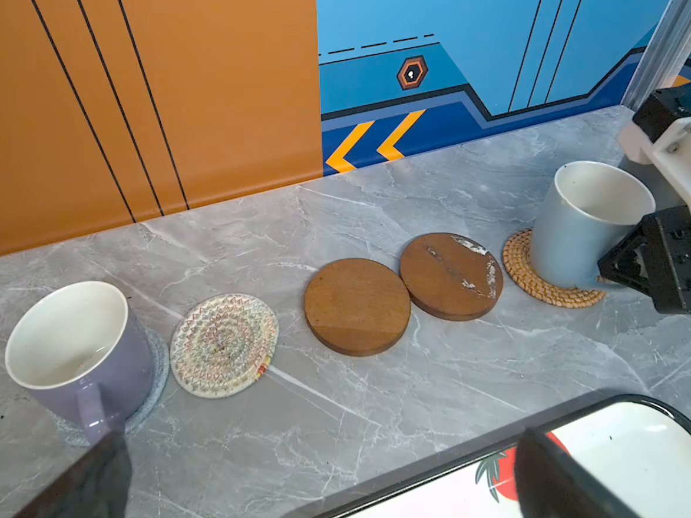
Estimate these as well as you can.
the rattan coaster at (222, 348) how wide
102 millimetres.

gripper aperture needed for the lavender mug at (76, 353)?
113 millimetres.

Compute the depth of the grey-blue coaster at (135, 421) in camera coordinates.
340 millimetres.

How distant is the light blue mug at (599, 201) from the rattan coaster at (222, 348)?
403 millimetres.

